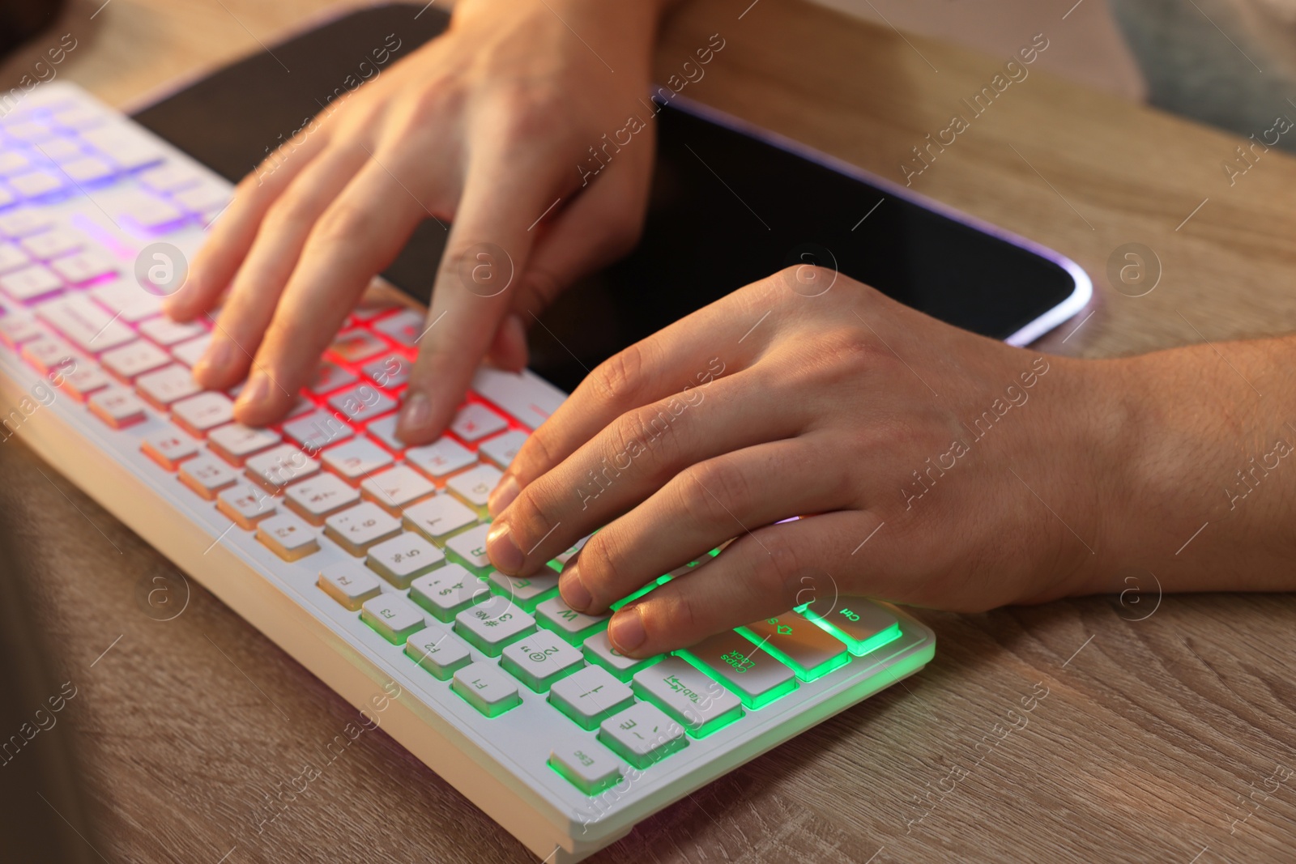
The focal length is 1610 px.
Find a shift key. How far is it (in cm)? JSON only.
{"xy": [799, 644], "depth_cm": 40.1}
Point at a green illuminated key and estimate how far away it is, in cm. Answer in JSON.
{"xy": [742, 669], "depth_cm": 39.2}
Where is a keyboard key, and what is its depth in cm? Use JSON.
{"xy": [688, 695], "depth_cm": 38.1}
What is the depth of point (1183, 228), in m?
0.58
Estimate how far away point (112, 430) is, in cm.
45.9
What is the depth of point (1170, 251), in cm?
57.0
